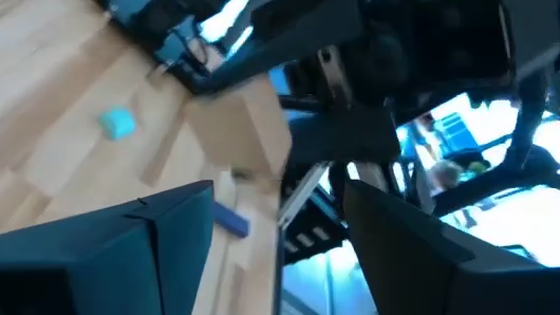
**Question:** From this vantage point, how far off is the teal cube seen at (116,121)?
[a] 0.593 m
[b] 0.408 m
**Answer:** [b]

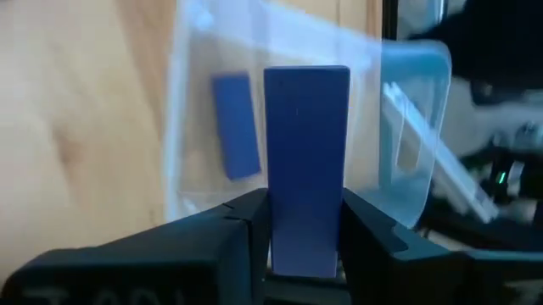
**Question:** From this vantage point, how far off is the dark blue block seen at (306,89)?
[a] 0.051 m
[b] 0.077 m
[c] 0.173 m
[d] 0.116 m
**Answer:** [b]

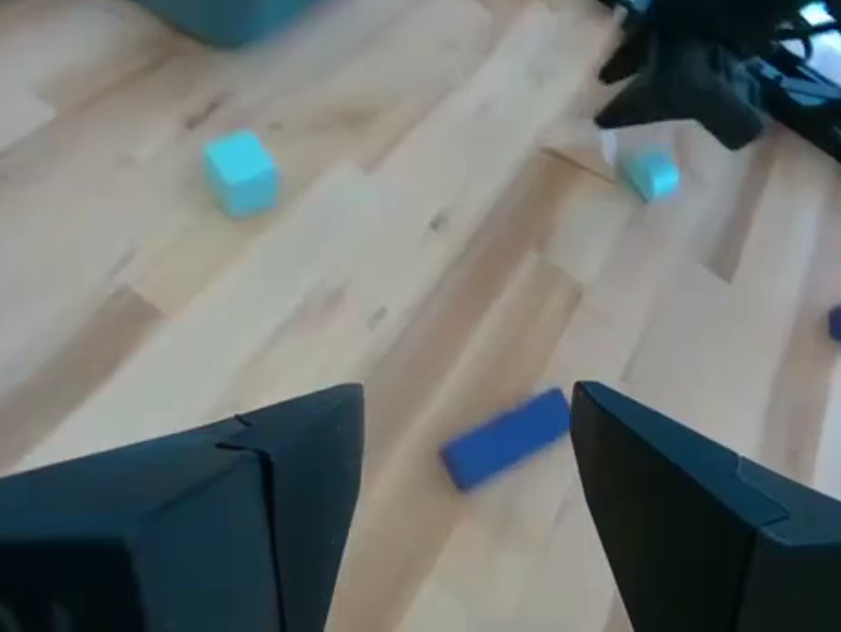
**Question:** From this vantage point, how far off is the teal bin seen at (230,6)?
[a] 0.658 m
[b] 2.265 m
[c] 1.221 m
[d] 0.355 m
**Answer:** [d]

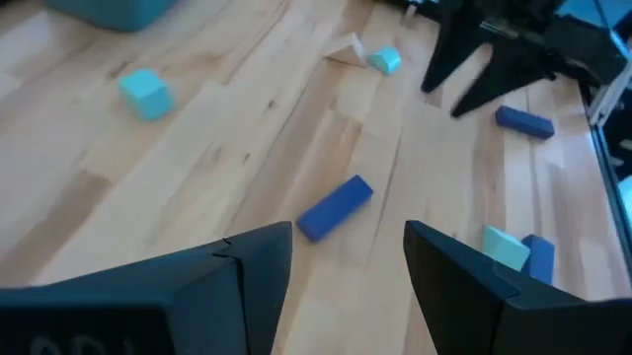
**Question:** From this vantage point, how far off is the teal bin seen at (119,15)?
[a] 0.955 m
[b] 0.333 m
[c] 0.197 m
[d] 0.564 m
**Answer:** [b]

